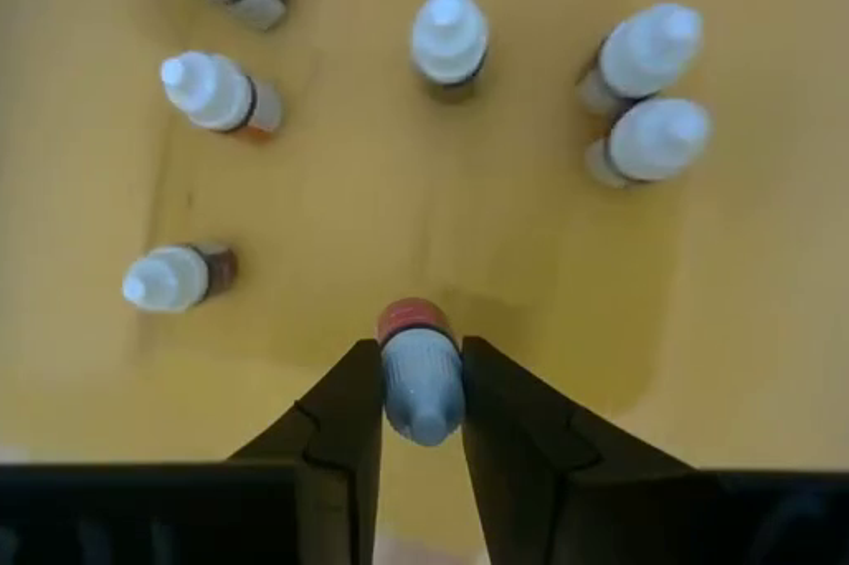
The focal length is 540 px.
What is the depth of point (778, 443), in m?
0.15
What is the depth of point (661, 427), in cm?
15.5
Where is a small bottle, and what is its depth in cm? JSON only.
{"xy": [654, 144], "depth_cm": 11.2}
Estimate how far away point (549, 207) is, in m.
0.15
